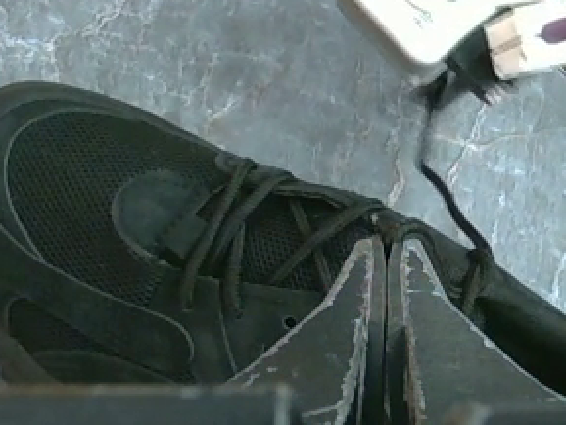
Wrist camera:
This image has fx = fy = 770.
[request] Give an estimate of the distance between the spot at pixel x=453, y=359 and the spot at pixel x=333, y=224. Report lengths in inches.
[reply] ~5in
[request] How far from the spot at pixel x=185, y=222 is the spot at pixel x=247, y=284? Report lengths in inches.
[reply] ~1in
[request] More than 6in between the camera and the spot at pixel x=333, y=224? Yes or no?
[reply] yes
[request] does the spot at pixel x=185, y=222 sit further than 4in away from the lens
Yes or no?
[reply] yes
